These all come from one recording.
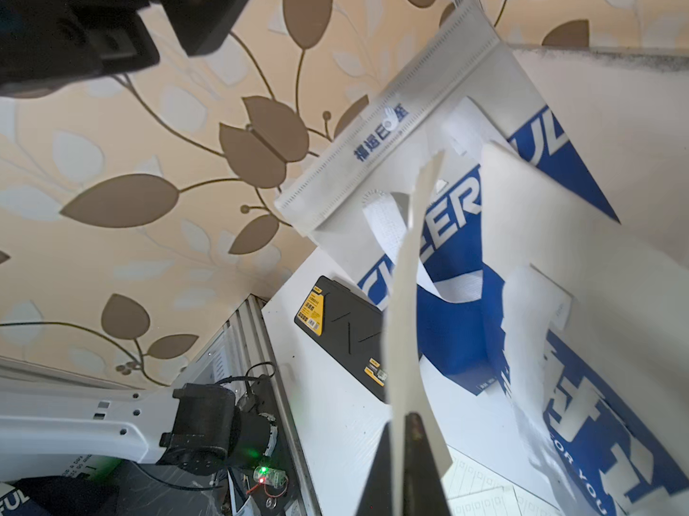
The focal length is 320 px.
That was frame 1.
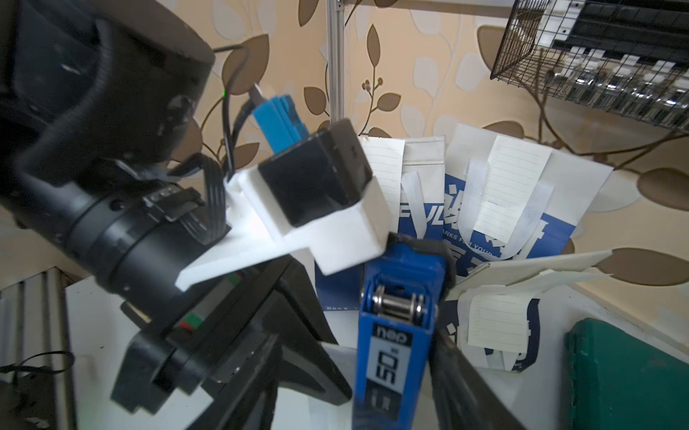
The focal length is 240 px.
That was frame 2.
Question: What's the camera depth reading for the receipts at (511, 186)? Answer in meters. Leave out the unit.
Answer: 0.358

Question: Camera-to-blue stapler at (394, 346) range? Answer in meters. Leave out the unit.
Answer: 0.087

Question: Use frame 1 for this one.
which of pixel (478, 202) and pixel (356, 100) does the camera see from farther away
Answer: pixel (356, 100)

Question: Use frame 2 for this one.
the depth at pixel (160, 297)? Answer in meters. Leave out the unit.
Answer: 0.108

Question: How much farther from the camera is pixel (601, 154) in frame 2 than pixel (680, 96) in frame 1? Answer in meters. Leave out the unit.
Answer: 0.080

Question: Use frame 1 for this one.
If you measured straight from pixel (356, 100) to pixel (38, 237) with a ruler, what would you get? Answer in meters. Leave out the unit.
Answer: 0.569

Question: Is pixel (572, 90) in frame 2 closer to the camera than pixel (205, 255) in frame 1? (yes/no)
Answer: Yes

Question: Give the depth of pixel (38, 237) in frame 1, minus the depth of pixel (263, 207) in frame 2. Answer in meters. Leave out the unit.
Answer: 0.498

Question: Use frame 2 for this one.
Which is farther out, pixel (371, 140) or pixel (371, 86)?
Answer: pixel (371, 86)

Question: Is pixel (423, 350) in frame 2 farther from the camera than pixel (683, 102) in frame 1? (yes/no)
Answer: No

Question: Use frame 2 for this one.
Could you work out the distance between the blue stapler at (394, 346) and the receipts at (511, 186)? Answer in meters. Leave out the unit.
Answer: 0.360

